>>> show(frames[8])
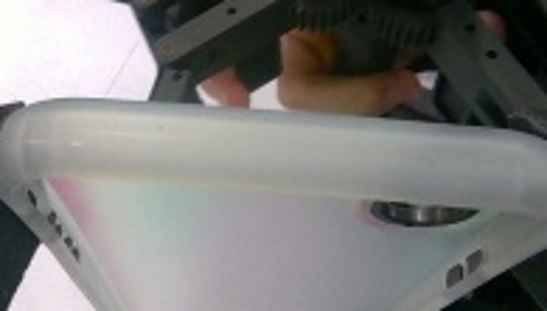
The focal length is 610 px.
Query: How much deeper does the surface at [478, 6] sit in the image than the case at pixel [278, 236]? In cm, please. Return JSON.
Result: {"estimate_cm": 10.5}
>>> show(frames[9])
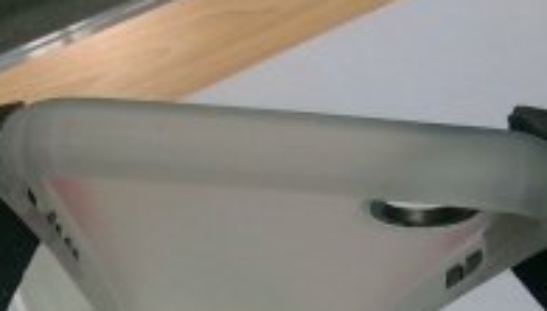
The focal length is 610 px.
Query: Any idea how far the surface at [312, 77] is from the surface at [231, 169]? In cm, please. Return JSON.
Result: {"estimate_cm": 31.7}
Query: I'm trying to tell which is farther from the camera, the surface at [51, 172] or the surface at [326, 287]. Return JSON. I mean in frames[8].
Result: {"estimate": "surface at [326, 287]"}
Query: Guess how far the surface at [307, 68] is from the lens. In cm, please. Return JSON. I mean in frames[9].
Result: {"estimate_cm": 39.3}
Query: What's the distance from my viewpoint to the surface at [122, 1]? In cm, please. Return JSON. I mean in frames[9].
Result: {"estimate_cm": 139.7}
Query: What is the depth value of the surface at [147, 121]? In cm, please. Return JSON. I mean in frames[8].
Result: {"estimate_cm": 7.6}
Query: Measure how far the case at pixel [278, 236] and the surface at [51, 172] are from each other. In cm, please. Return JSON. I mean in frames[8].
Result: {"estimate_cm": 3.6}
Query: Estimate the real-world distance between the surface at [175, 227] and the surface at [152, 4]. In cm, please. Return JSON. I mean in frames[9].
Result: {"estimate_cm": 137.2}
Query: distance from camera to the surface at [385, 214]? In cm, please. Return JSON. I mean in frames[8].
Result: {"estimate_cm": 8.9}
